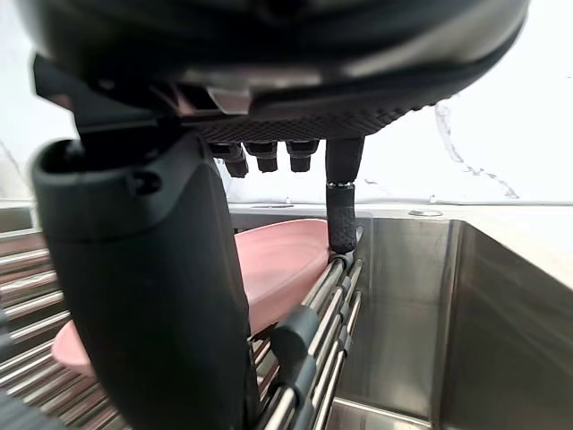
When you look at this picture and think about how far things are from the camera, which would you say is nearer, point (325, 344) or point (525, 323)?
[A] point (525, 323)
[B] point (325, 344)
B
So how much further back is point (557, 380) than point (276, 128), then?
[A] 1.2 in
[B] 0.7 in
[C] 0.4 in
A
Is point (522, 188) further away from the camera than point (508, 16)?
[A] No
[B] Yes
B
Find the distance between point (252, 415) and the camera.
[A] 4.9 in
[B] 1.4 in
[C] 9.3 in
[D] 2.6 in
D
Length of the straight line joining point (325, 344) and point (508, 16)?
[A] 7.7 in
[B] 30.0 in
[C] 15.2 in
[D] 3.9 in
D
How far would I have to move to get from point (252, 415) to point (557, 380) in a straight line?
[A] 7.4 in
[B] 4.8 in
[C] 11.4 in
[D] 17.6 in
B
